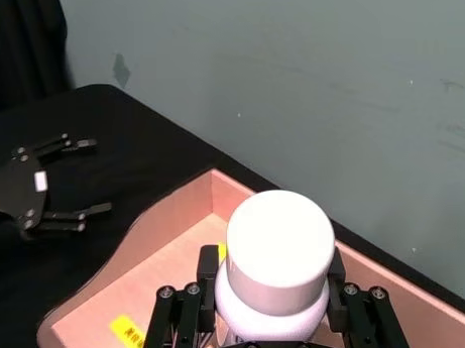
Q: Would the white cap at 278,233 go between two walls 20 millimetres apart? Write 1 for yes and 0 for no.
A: 0
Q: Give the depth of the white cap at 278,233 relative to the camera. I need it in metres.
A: 0.125 metres
